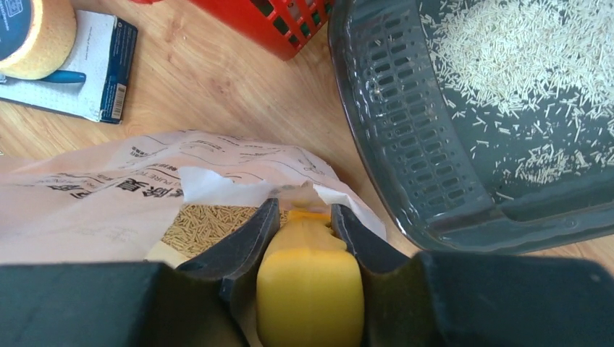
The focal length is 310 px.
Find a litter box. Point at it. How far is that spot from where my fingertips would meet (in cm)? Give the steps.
Where the fingertips would meet: pixel (291, 209), depth ≈ 14.9 cm
Litter box: pixel (444, 193), depth ≈ 23.5 cm
Ahead = object depth − fingertip depth = 23.5 − 14.9 = 8.6 cm
Right of the fingertips ≈ 11.2 cm
Down from the fingertips ≈ -0.2 cm
Total distance = √(ahead² + right² + down²) = √(8.6² + 11.2² + (-0.2)²) = 14.1 cm
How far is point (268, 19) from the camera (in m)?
0.208
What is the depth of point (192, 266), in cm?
7.4
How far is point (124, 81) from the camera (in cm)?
35.1
